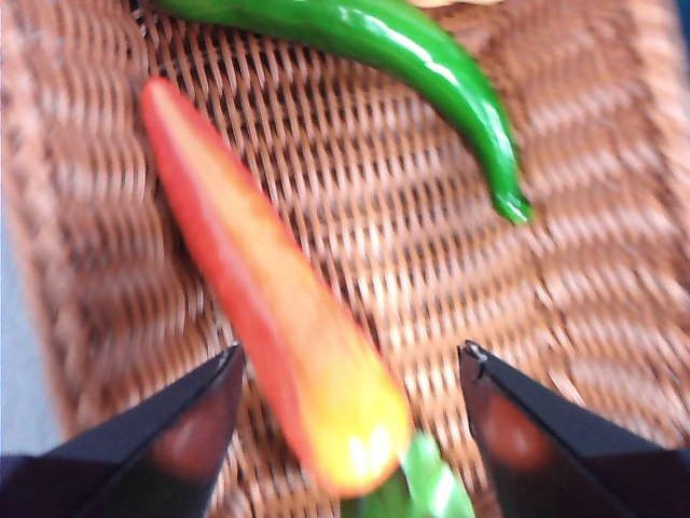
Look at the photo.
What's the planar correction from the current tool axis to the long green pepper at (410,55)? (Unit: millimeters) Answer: right: 20, then up: 78
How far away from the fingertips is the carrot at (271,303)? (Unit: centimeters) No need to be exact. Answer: 4
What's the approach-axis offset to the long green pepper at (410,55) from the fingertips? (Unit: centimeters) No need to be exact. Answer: 9
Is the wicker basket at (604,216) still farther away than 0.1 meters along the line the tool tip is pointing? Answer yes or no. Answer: no
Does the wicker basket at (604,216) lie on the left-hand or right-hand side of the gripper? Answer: right
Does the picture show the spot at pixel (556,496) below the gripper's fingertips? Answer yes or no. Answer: yes
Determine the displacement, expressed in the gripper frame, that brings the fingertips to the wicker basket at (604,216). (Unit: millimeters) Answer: right: 88, then up: 24, then forward: 64
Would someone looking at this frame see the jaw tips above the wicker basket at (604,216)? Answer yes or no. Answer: no
